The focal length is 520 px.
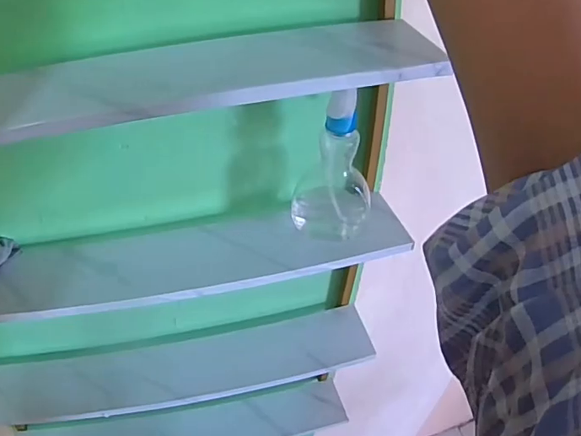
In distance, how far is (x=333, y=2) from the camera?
52.2cm

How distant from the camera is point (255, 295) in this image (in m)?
0.803

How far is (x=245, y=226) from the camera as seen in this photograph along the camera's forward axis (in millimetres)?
635

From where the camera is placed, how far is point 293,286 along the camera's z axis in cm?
81.9

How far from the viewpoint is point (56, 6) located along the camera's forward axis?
0.414 m

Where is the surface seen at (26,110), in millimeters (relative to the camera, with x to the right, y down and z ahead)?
(-215, -89, 381)

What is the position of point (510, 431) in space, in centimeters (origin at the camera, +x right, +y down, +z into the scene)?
(10.6, 9.5, 20.7)

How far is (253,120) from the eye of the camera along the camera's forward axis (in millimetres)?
587

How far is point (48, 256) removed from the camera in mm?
565

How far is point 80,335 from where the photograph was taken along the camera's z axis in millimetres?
728

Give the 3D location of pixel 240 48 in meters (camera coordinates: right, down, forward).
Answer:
(-0.044, -0.161, 0.479)

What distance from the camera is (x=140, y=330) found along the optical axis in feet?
2.479
